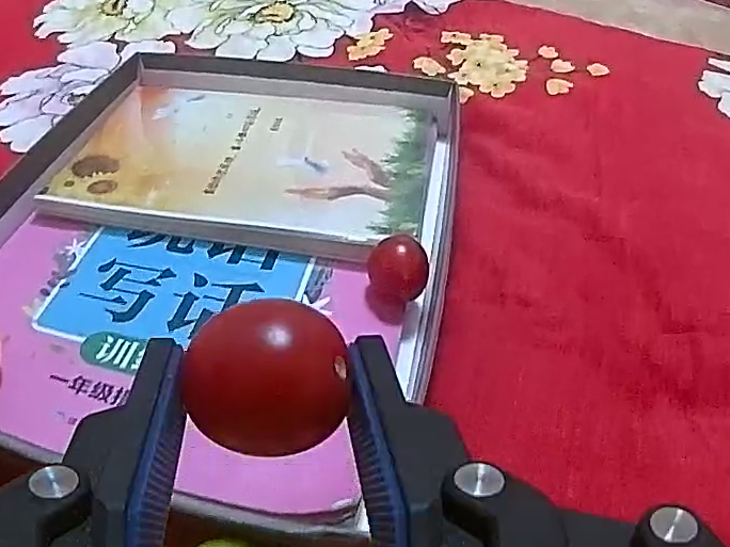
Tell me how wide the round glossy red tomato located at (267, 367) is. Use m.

0.029

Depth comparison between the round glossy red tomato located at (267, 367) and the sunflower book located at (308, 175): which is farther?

sunflower book

